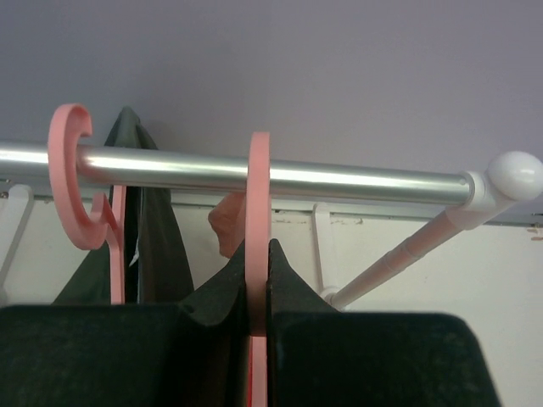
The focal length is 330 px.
Operator: the spot at pixel (x=139, y=136) vs the spot at pixel (x=411, y=111), which is further away
Robot: the spot at pixel (x=411, y=111)
Operator: When you look at this picture and think about how far things are from the camera, which would you say is nearer, the spot at pixel (x=453, y=216) or the spot at pixel (x=430, y=125)?
Robot: the spot at pixel (x=453, y=216)
Operator: Give me the depth of the spot at pixel (x=507, y=88). Roughly is fine. Spell it out.
Robot: four hundred eleven millimetres
